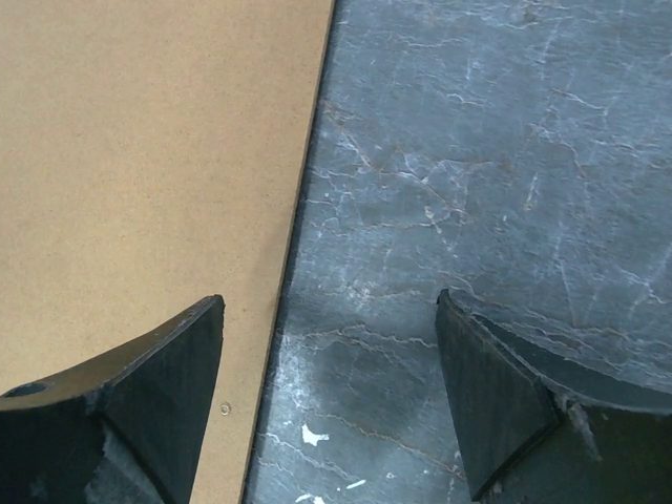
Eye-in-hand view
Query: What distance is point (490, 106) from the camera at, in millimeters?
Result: 154 mm.
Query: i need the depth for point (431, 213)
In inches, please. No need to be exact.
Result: 6 in.
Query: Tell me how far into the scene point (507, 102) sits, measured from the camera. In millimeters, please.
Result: 152 mm.
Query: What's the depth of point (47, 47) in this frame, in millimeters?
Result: 234 mm.
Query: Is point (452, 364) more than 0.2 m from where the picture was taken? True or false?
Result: False.
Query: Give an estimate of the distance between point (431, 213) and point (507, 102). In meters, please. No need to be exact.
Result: 0.04 m.
